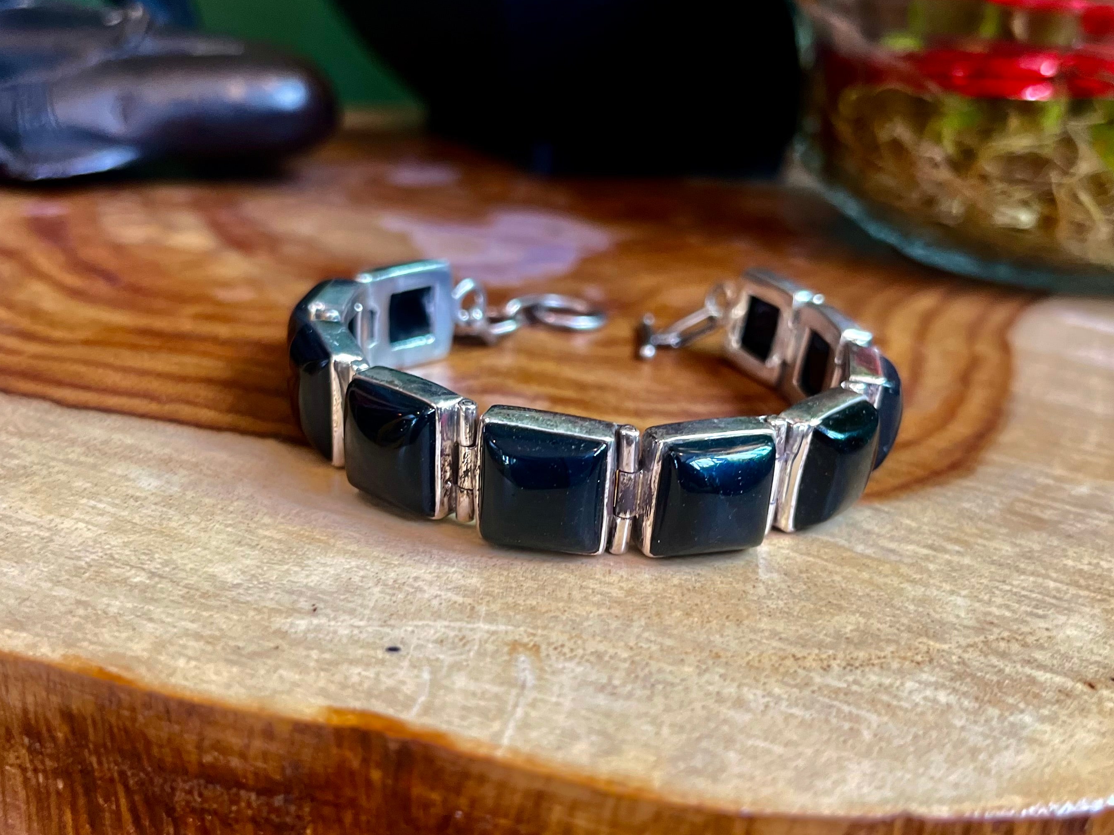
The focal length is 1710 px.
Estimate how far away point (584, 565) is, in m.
0.177
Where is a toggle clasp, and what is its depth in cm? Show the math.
Location: (519, 314)
Edge pixels: (457, 313), (605, 316)
Size in the image = sqrt((605 - 457)^2 + (316 - 313)^2) = 148 px
Real size: about 2.1 cm
Distance from the camera = focal length * real size / size in the image = 1710 * 2.1 / 148 = 24.3 cm
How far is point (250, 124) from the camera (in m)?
0.285
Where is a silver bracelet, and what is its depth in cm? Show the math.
Location: (580, 451)
Edge pixels: (293, 391), (891, 441)
Size in the image = sqrt((891 - 293)^2 + (441 - 391)^2) = 600 px
Real size: about 6.4 cm
Distance from the camera = focal length * real size / size in the image = 1710 * 6.4 / 600 = 18.2 cm
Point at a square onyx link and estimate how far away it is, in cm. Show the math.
Location: (544, 480)
Edge pixels: (503, 405), (586, 553)
Size in the image = sqrt((586 - 503)^2 + (553 - 405)^2) = 170 px
Real size: about 1.8 cm
Distance from the camera = focal length * real size / size in the image = 1710 * 1.8 / 170 = 18.1 cm
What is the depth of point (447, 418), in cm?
17.9
